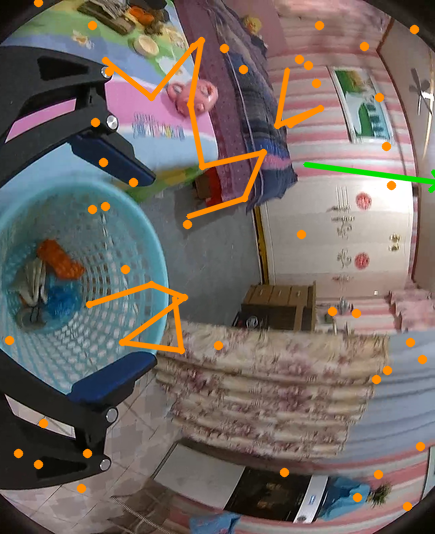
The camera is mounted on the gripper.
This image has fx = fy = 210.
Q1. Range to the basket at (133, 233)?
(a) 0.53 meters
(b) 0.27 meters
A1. b

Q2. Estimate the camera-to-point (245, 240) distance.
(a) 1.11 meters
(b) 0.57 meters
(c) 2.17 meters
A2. c

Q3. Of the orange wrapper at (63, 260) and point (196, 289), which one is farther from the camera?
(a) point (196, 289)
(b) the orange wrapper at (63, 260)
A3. a

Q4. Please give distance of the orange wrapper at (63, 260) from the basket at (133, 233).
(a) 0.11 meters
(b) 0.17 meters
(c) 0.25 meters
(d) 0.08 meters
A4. b

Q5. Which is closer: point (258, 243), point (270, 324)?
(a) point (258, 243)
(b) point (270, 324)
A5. b

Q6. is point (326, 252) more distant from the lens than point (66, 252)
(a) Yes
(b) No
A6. a

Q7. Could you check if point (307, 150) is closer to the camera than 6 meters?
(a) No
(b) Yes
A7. b

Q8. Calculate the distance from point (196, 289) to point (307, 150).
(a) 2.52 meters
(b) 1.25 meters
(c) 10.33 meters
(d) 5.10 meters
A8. a

